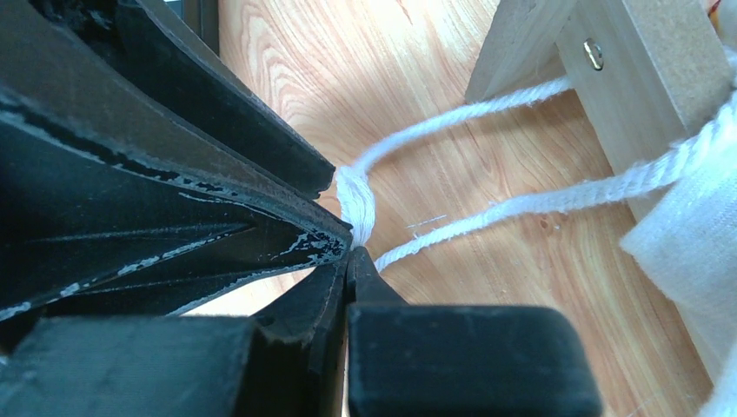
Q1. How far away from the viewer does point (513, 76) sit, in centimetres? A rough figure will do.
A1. 16 cm

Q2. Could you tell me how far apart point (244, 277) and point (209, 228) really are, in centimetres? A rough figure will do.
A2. 2 cm

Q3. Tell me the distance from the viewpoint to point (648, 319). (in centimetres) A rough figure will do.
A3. 19 cm

